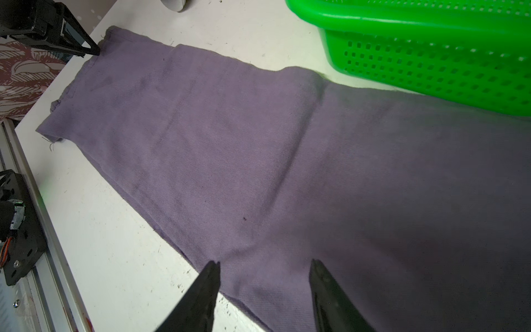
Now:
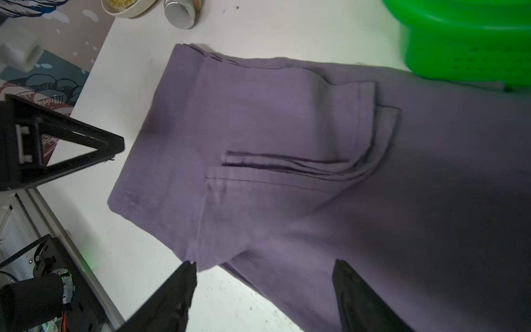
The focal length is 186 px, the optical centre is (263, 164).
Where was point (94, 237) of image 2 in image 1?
[55, 177]
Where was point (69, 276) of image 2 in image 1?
[22, 207]
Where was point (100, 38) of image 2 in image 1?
[105, 10]
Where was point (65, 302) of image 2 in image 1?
[12, 228]
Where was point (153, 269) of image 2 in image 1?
[99, 207]
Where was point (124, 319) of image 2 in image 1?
[65, 253]
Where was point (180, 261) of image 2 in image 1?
[123, 202]
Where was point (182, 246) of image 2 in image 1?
[128, 187]
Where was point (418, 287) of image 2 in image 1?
[299, 231]
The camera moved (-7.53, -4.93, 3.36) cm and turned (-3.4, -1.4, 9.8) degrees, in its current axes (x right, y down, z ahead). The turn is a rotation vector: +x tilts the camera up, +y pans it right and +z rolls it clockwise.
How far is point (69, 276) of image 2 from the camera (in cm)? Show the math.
In image 1: (22, 207)
Lens distortion: small, but non-square pixels can throw off triangulation
Estimated depth ~ 29.2 cm
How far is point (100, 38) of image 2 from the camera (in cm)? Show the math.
In image 1: (105, 10)
Lens distortion: small, but non-square pixels can throw off triangulation
Estimated depth ~ 45.1 cm
